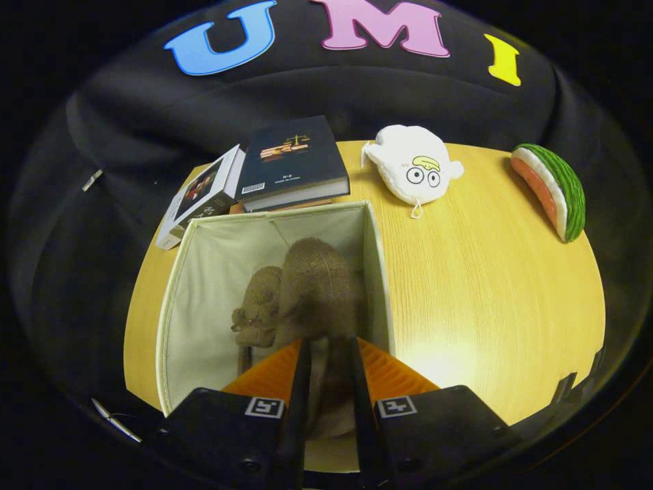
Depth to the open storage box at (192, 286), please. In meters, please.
About 0.20 meters.
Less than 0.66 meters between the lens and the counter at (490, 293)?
Yep.
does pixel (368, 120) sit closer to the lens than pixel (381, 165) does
Nope.
